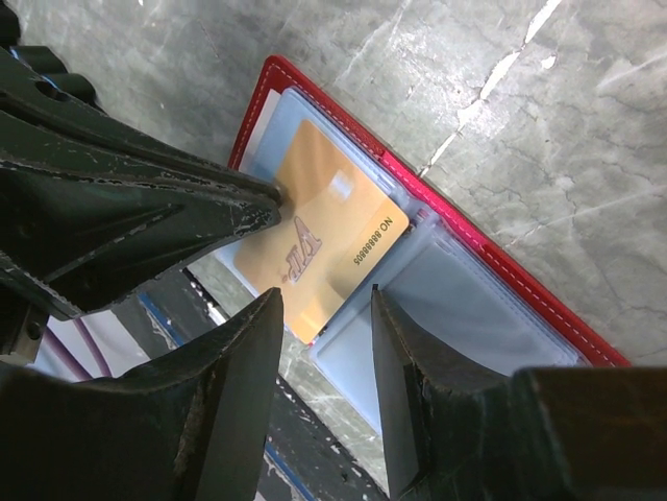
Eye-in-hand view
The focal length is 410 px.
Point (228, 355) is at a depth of 0.086 m.
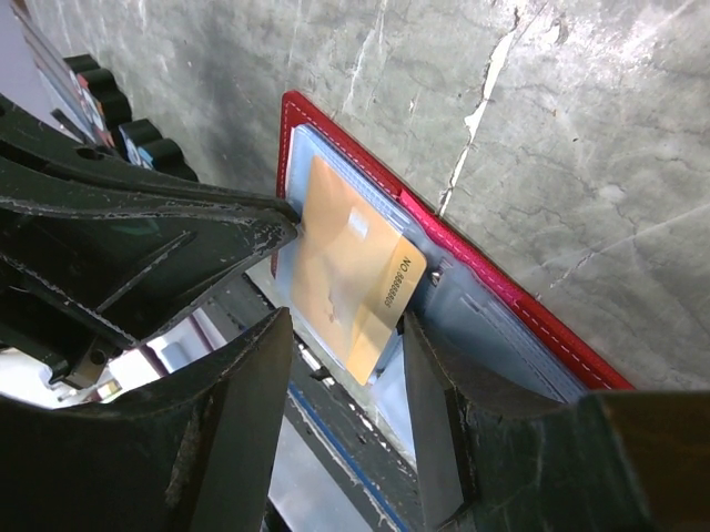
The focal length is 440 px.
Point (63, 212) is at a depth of 0.139 m.
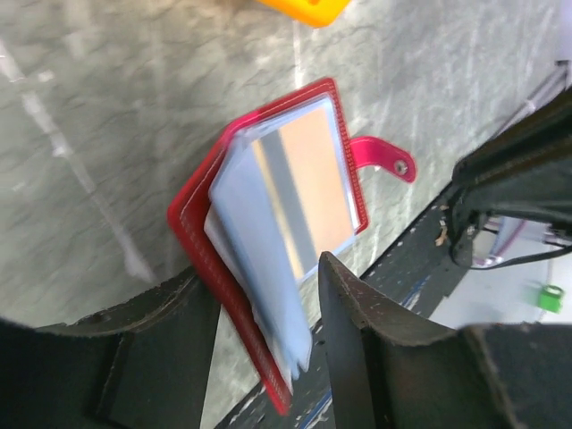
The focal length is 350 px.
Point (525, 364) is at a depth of 0.031 m.
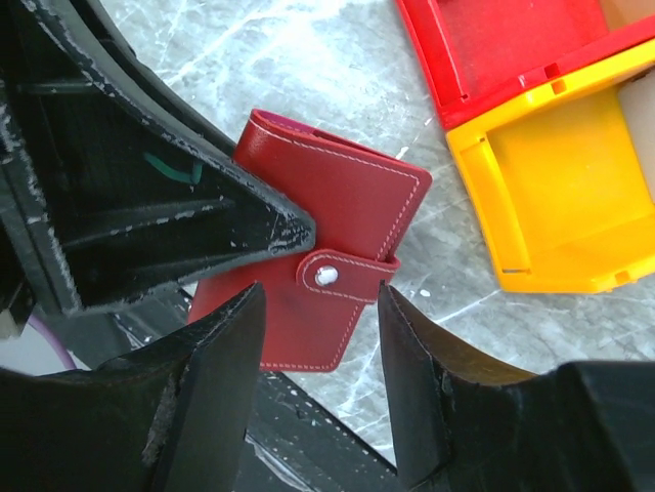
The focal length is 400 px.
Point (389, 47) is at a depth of 0.305 m.
